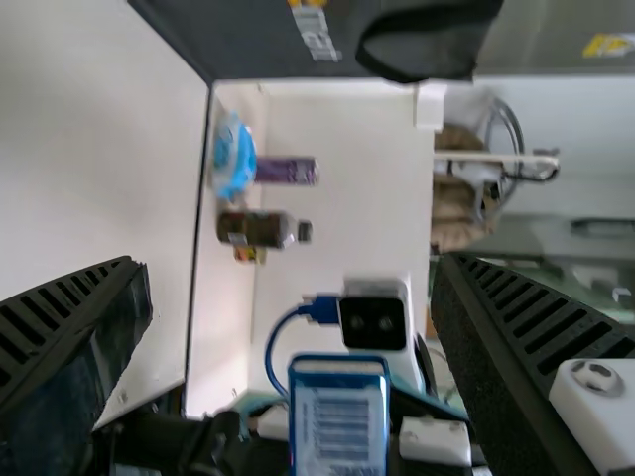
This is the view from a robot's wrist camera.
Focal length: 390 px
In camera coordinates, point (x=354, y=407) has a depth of 15.2 cm.
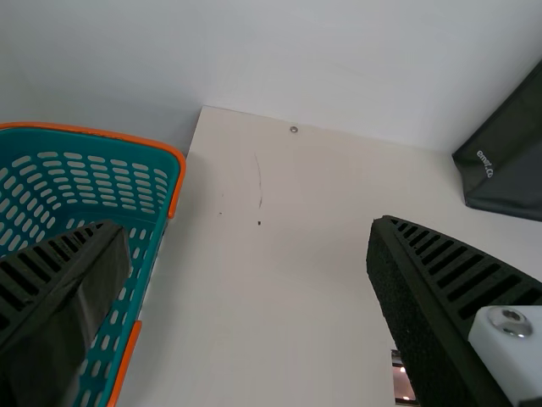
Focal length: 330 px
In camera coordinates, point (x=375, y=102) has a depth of 56.2 cm.
